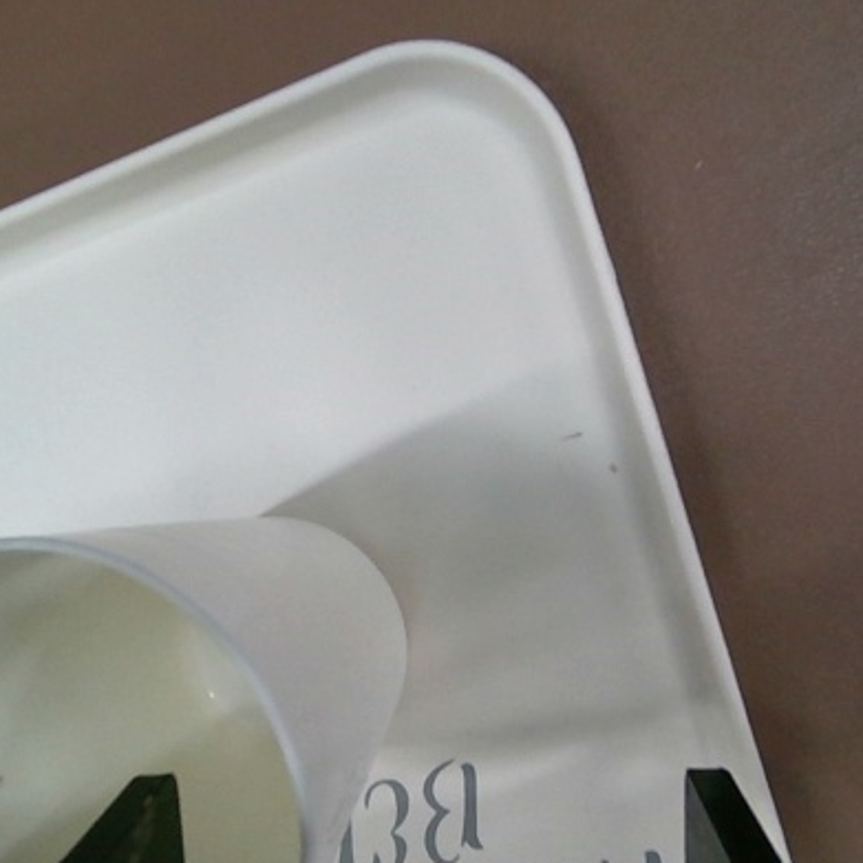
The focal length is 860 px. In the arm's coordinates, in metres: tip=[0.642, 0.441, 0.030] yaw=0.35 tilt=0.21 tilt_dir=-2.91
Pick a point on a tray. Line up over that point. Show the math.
Tray: at (217, 336)
Going straight down, the gripper lands at: (467, 726)
Offset right in the image ≈ -0.056 m
Offset up in the image ≈ 0.089 m
Image right, in the arm's axes = (cos(yaw), sin(yaw)) = (cos(0.35), sin(0.35)) = (0.939, 0.343)
Image up, in the arm's axes = (-sin(yaw), cos(yaw)) = (-0.343, 0.939)
Move = offset right × image right + offset up × image up = -0.056 × (0.939, 0.343) + 0.089 × (-0.343, 0.939) = (-0.083, 0.064) m
New position = tip + move = (0.642, 0.441) + (-0.083, 0.064) = (0.559, 0.505) m
Distance to move = √((-0.083)² + 0.064²) = 0.105 m
Lined up to begin with (within 0.02 m)? 0.105 ≥ 0.02, so no
